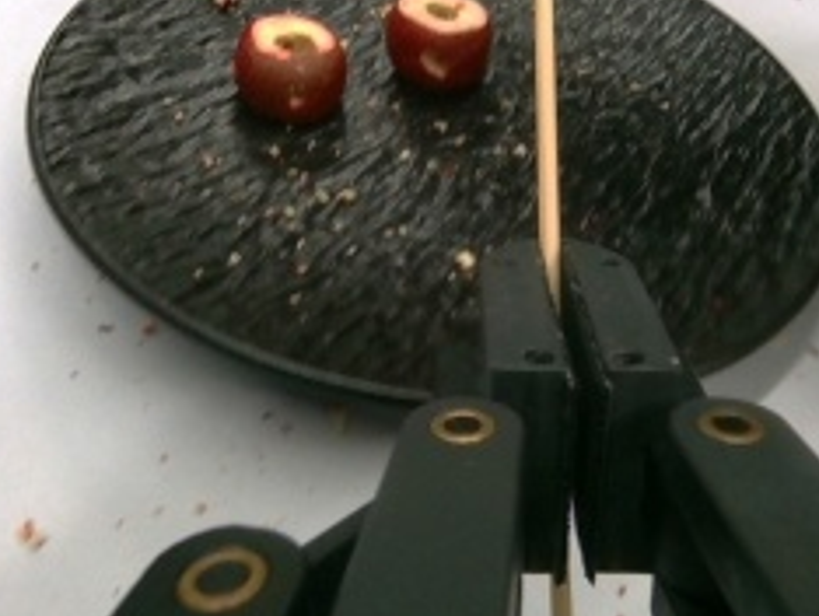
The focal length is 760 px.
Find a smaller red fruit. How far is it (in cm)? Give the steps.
Position in the image: (292, 50)
Edges: (290, 15), (290, 124)
Size in the image = 124 - 15 = 109 px
Actual size ≈ 3.0 cm
Depth = focal length × actual size / size in the image = 760 × 3.0 / 109 = 20.9 cm
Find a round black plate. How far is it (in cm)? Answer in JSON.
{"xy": [285, 236], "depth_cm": 17.0}
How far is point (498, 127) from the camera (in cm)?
21.5
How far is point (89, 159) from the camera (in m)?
0.167
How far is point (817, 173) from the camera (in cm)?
20.0
